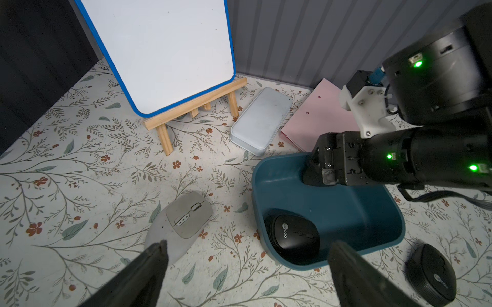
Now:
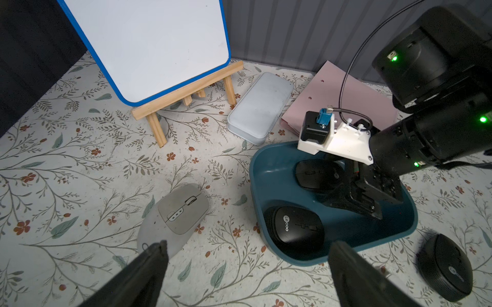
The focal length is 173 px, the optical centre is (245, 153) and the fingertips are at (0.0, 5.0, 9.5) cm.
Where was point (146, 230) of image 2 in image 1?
[154, 234]
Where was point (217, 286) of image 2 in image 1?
[219, 289]
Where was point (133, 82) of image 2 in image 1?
[147, 95]
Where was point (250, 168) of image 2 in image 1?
[252, 178]
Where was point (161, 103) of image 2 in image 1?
[171, 115]
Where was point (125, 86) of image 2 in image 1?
[139, 98]
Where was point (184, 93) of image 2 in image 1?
[192, 106]
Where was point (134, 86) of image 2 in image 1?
[147, 97]
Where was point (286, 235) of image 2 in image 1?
[284, 241]
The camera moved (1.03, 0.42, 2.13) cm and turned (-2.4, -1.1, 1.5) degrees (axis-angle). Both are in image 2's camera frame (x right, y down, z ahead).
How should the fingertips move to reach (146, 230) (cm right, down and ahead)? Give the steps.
Match in image 1: (154, 234)
Lens distortion: small
Without the rotation = (154, 234) rotated by (2.4, 1.1, -1.5) degrees = (162, 227)
Shift in x = 162 - 146 = 16 px
Pixels from centre = 162 - 245 = -83 px
Depth = (focal length * move right - pixels from centre * move ahead) / shift = (173 * 1.03 - (-83) * 2.13) / 16 = (178.19 - (-176.79)) / 16 = 354.98 / 16 = 22.2 cm
Right of the camera ≈ -12.7 cm
Down from the camera ≈ 9.3 cm
Offset = (right, down, depth) - fingertips = (-12.7, 9.3, 22.2) - (0.0, 5.0, 9.5) = (-12.7, 4.3, 12.7) cm
Would the fingertips close on that exact spot? no
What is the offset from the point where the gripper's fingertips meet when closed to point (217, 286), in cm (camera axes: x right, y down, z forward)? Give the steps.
Match in image 1: (219, 289)
Lens distortion: small
Without the rotation = (219, 289) rotated by (2.4, 1.1, -1.5) degrees = (226, 278)
Shift in x = 226 - 217 = 9 px, too small to triangulate
Estimated depth ≈ 23.1 cm
Right of the camera ≈ -3.7 cm
Down from the camera ≈ 16.8 cm
Offset = (right, down, depth) - fingertips = (-3.7, 16.8, 23.1) - (0.0, 5.0, 9.5) = (-3.7, 11.8, 13.6) cm
Would the fingertips close on that exact spot? no
